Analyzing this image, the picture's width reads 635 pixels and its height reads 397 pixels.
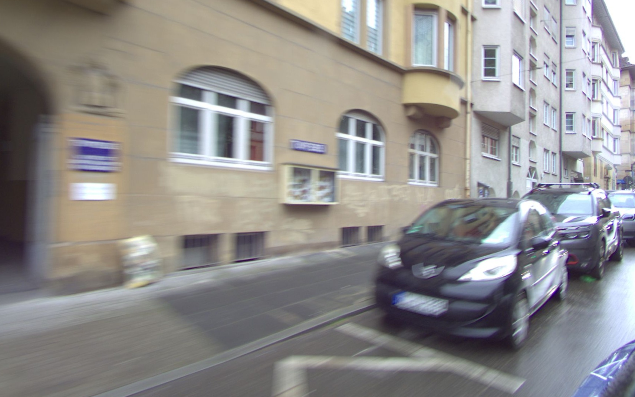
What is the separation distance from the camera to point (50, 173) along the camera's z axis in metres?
4.83

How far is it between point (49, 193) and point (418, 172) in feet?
31.0

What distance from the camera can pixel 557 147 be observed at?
907 inches

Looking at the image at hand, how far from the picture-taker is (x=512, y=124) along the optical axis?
55.3 feet

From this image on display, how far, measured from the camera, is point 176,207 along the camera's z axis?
5.82m

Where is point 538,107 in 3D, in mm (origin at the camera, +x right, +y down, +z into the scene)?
(11927, -4758, 20159)

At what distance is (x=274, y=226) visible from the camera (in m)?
7.26

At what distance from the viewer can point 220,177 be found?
6.38 metres

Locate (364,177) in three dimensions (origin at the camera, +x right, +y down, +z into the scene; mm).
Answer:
(1177, -501, 9396)

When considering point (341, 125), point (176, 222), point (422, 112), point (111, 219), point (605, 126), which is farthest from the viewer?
point (605, 126)

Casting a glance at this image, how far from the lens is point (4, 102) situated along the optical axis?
349 inches

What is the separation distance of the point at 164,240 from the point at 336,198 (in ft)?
12.9

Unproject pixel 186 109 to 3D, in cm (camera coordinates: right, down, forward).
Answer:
(-232, -152, 641)

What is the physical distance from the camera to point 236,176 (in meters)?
6.62

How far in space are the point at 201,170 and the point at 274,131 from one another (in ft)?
6.01

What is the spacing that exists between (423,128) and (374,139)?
2639mm

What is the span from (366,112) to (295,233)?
12.5ft

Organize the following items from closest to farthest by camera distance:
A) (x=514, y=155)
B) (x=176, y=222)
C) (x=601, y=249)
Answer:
(x=176, y=222) < (x=601, y=249) < (x=514, y=155)

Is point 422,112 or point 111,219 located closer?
point 111,219

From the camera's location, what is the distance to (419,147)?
12150mm

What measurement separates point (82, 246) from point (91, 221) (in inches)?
12.9

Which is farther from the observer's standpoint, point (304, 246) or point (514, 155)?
point (514, 155)

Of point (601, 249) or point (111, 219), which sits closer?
point (111, 219)
